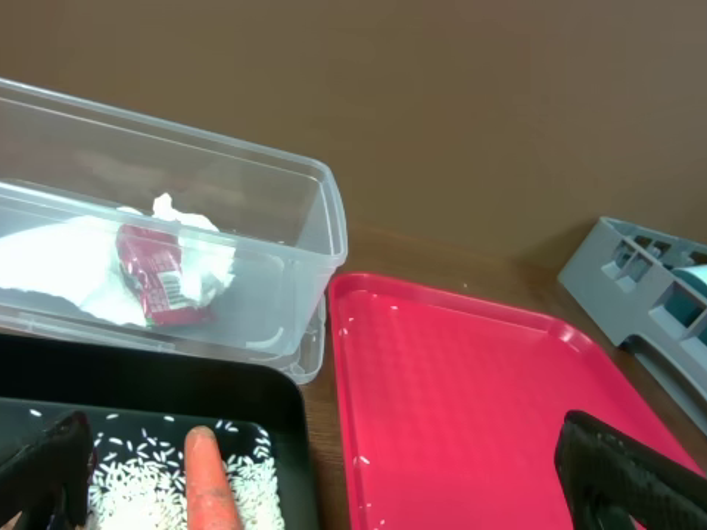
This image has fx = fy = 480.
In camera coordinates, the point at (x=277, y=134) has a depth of 57 centimetres.
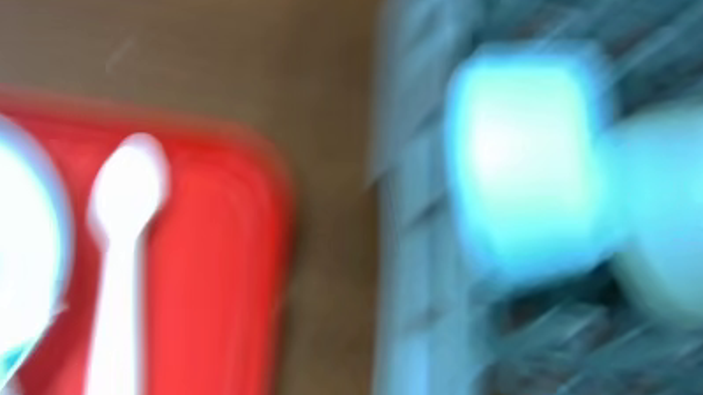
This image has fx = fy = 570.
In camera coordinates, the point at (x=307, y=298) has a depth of 32 centimetres.
